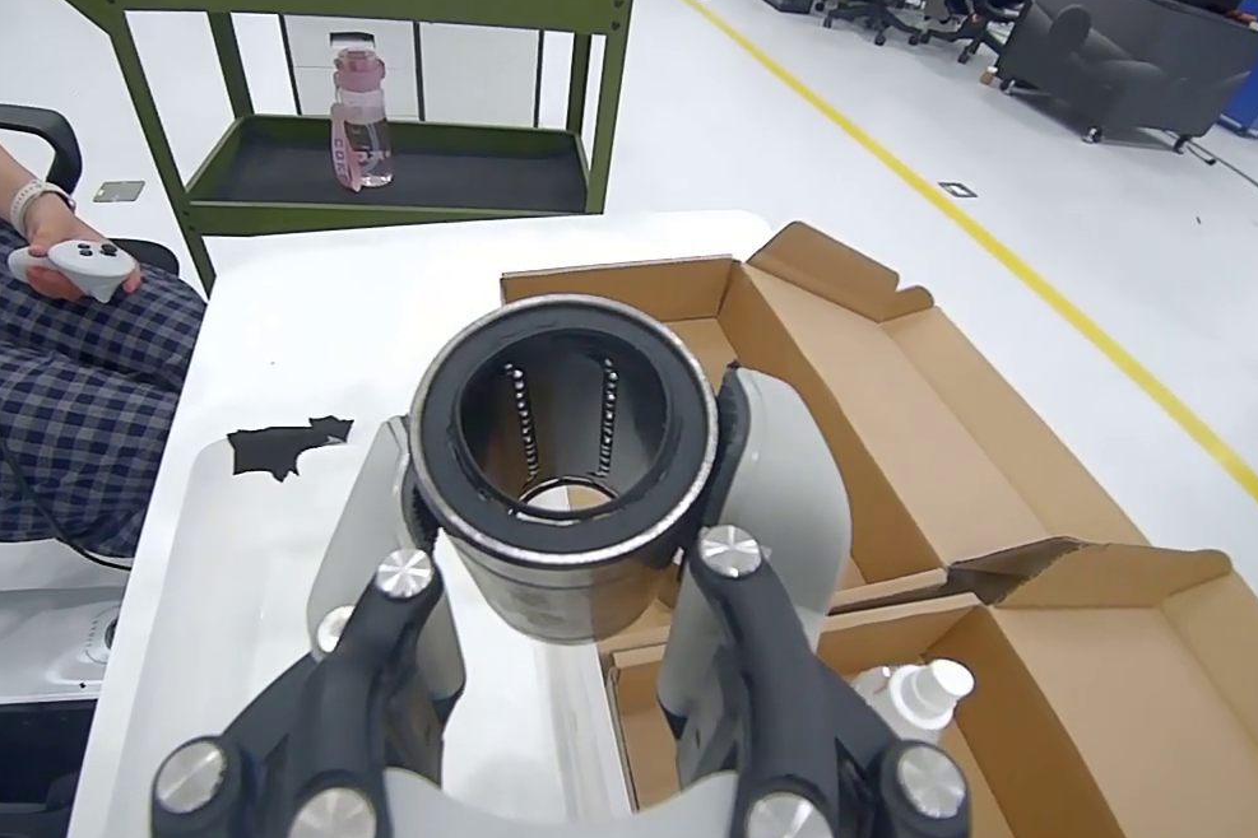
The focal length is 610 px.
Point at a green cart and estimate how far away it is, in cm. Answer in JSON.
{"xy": [267, 178], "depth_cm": 102.1}
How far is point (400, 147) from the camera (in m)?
1.134
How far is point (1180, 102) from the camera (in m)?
2.501
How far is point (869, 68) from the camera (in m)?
2.945
